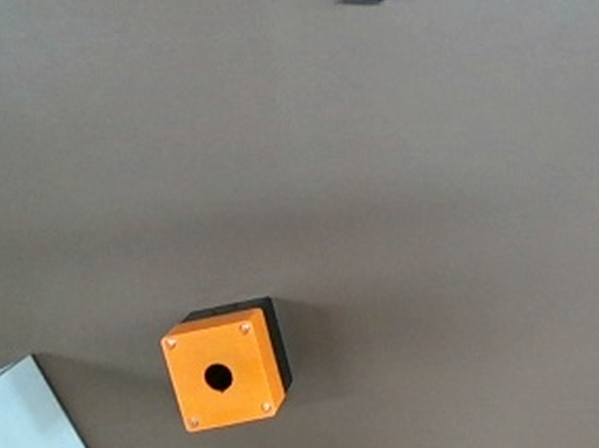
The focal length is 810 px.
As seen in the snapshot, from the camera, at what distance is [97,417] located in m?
0.734

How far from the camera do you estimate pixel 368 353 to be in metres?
0.674

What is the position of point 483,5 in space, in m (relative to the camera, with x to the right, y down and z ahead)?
(0.139, -0.167, 0.596)

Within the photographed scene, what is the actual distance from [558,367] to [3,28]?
52.1 centimetres

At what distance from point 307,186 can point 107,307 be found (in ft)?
0.651

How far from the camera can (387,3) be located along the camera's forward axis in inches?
24.06

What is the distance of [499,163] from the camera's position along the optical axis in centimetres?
61.8

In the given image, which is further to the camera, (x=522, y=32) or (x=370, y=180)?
(x=370, y=180)

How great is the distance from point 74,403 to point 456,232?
356mm

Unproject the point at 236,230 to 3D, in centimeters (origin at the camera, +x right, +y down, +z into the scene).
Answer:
(-4.8, 0.4, 67.4)

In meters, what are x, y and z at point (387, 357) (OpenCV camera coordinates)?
(0.074, 0.110, 0.671)

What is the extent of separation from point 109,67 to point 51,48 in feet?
0.159

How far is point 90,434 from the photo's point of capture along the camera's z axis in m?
0.739

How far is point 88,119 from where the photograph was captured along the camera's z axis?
0.681 meters

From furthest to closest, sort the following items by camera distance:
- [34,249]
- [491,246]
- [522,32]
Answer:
[34,249], [491,246], [522,32]

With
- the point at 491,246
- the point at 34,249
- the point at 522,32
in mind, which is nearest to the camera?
the point at 522,32

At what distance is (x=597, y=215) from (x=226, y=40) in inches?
12.71

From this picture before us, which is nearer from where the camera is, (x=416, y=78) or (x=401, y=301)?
(x=416, y=78)

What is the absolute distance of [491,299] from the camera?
64.2 cm

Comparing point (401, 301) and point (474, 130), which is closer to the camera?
point (474, 130)

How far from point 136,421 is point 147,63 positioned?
0.991ft

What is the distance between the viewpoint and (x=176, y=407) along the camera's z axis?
0.718 meters

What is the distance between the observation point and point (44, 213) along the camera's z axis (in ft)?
2.313
